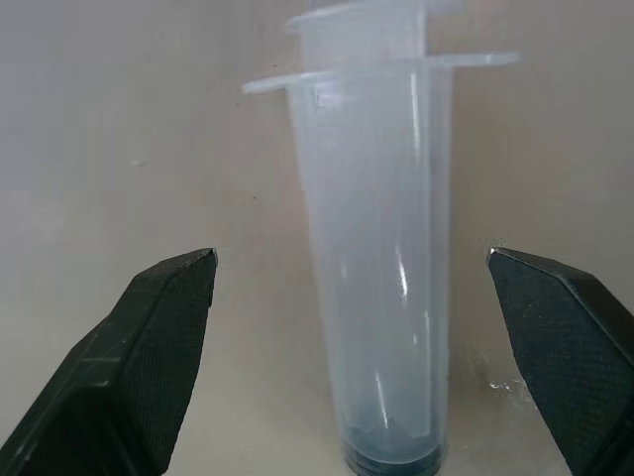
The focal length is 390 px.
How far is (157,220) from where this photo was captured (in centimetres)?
11.0

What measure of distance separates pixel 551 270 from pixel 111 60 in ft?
0.366

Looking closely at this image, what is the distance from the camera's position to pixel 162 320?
69 mm

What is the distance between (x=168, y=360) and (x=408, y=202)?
60 mm

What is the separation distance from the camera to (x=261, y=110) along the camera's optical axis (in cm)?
10.1

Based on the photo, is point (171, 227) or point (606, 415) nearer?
point (606, 415)

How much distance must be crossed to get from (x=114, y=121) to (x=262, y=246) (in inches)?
2.00

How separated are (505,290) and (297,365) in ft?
0.210

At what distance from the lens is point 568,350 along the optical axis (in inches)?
2.75

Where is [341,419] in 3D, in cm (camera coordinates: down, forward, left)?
(5.3, 11.4, -0.7)

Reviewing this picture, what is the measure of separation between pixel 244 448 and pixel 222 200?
0.079 meters

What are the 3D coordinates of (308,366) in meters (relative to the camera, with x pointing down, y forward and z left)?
(0.040, 0.121, 0.003)

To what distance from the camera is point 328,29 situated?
9.4 cm

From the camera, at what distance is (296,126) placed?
10.3 cm

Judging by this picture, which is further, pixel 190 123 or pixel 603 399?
pixel 190 123

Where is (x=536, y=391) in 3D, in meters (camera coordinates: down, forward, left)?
(0.030, 0.077, -0.044)

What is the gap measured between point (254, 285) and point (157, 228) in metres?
0.032

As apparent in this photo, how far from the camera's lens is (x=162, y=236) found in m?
0.111

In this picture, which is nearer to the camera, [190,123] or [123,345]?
[123,345]

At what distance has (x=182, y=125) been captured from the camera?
0.335ft

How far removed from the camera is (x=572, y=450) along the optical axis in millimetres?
64
